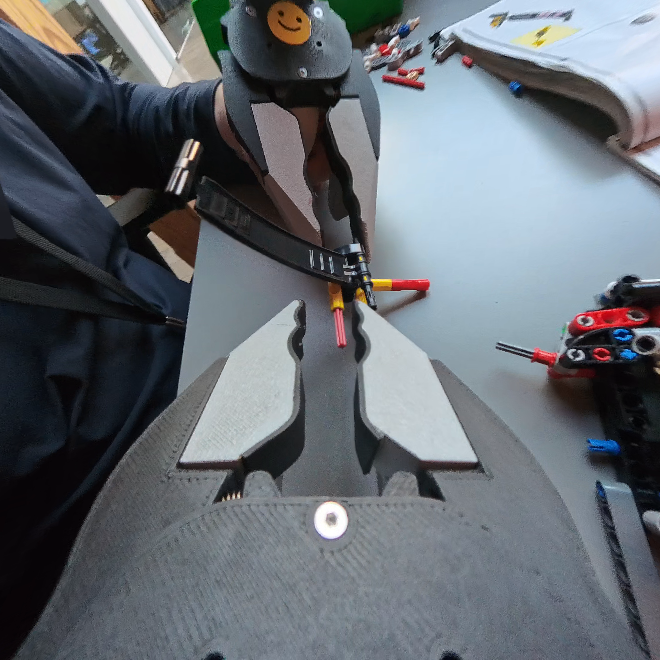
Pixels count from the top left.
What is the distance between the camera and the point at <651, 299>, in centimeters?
10.7 centimeters from the camera.

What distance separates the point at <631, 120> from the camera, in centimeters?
It's roughly 15.7 centimeters from the lens.

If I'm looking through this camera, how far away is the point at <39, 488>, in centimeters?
I'd say 18.4 centimeters.

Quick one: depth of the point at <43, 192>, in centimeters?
The depth is 22.3 centimeters.

